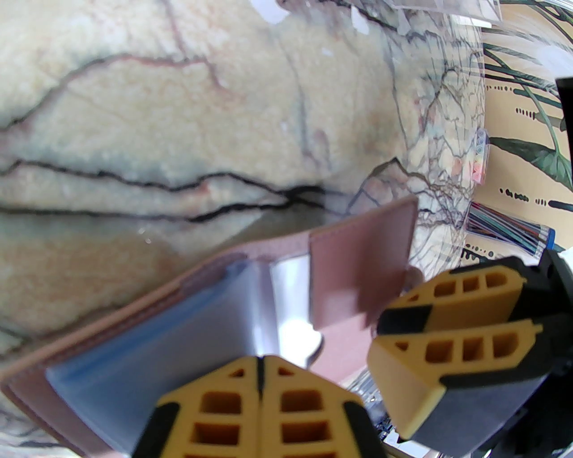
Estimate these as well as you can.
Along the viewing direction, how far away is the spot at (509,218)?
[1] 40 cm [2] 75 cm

[1] 40 cm

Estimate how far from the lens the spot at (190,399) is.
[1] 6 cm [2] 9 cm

[1] 6 cm

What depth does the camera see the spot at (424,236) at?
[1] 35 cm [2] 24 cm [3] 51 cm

[2] 24 cm

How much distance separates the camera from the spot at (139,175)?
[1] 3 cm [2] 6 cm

[2] 6 cm

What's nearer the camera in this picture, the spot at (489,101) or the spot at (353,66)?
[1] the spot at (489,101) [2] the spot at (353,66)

[2] the spot at (353,66)

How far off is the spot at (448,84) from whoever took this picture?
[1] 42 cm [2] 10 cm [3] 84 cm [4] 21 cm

[4] 21 cm

